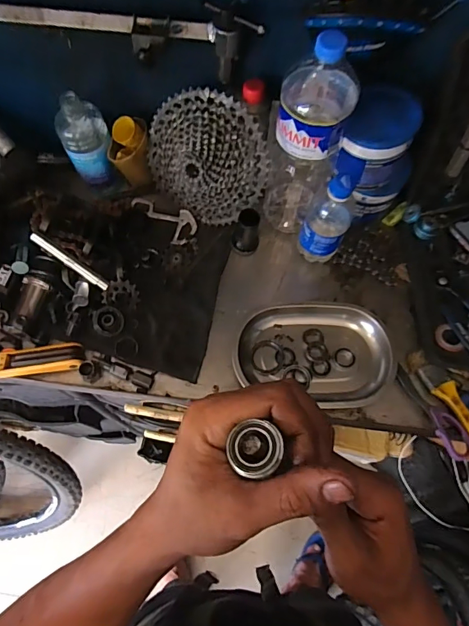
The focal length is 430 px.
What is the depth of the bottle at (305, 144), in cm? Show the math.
Endpoints: (343, 32), (269, 225)
True size ≈ 28.2 cm
Apparent size = √((343 − 269)² + (225 − 32)²) = 207 px
Depth = focal length × true size / apparent size = 430 × 28.2 / 207 = 58.6 cm
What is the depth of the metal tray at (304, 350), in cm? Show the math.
Endpoints: (234, 358), (393, 358)
True size ≈ 22.6 cm
Apparent size = 393 − 234 = 159 px
Depth = focal length × true size / apparent size = 430 × 22.6 / 159 = 61.1 cm
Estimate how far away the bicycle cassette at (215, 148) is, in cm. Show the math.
Endpoints: (209, 87), (210, 225)
True size ≈ 20.4 cm
Apparent size = √((210 − 209)² + (225 − 87)²) = 138 px
Depth = focal length × true size / apparent size = 430 × 20.4 / 138 = 63.6 cm
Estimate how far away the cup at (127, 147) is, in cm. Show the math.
Endpoints: (125, 115), (132, 186)
True size ≈ 11.5 cm
Apparent size = √((132 − 125)² + (186 − 115)²) = 71 px
Depth = focal length × true size / apparent size = 430 × 11.5 / 71 = 69.6 cm
